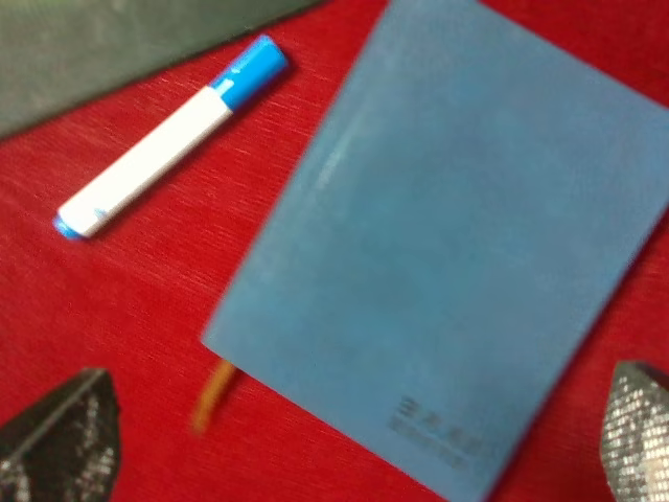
Along the gripper's pointing direction, would the pen at (168, 141) lie beyond a 0.4 meters advance? Answer yes or no. Answer: No
Say whether the pen at (168, 141) is left of the gripper. Answer yes or no. Answer: Yes
Give the up/down error between the gripper's forward axis and the pen at (168, 141), measured in the wrist camera view. (Unit: m) Answer: 0.002 meters up
